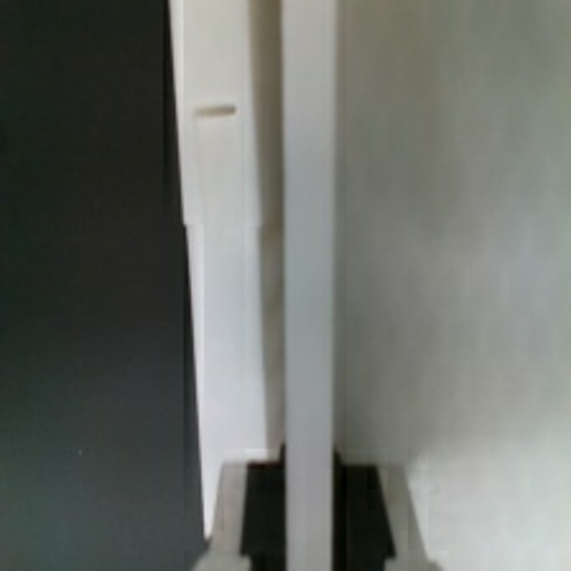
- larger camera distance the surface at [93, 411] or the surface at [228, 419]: The surface at [93, 411].
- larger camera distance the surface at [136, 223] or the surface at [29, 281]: The surface at [29, 281].
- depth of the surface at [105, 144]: 144 mm.
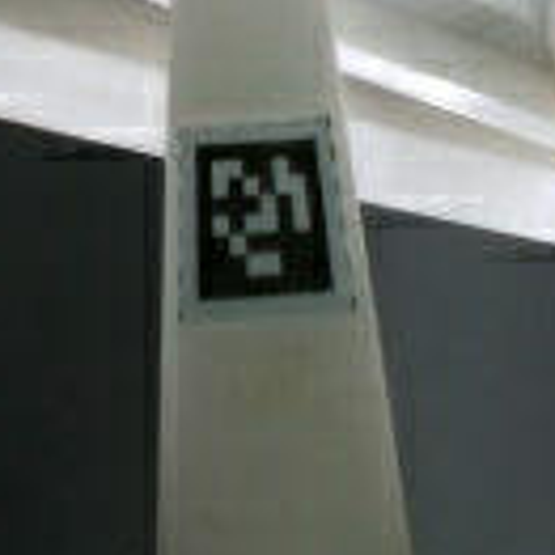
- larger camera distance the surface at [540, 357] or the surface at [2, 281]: The surface at [540, 357].
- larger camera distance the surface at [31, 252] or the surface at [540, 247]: The surface at [540, 247].
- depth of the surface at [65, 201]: 276 mm.
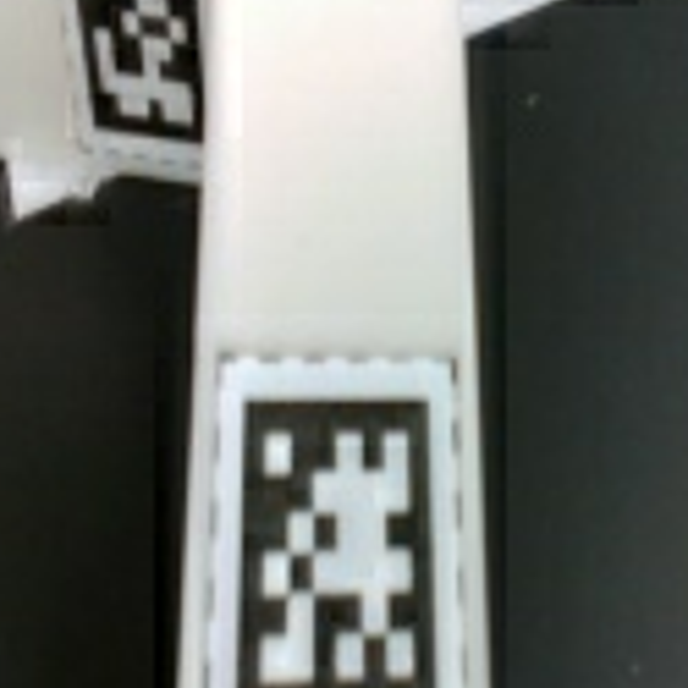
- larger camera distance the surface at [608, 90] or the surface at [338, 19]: The surface at [608, 90].
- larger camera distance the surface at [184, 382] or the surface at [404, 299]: The surface at [184, 382].
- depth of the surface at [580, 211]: 164 mm.
